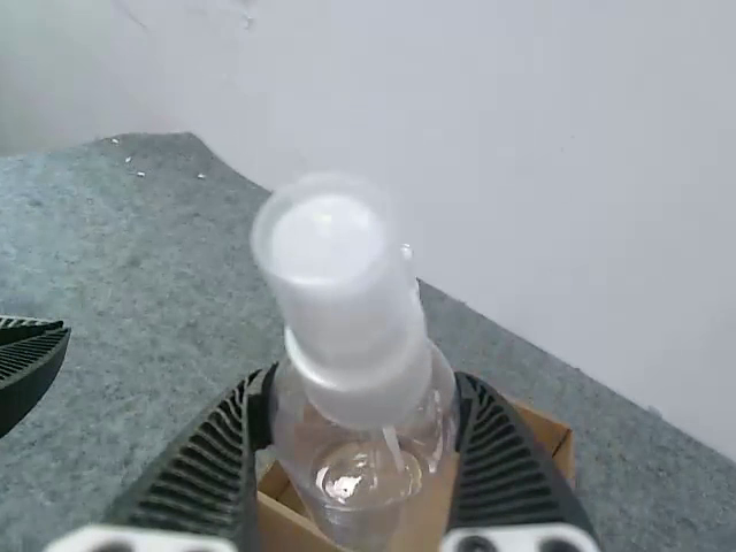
point (657, 137) rearward offset from point (375, 247) = 30 centimeters
which farther point (385, 415) or point (469, 81) = Point (469, 81)
distance from camera to point (269, 300) = 48 centimeters
z offset point (216, 228) from point (475, 472) = 46 centimeters
real distance point (375, 247) to point (269, 300) = 41 centimeters
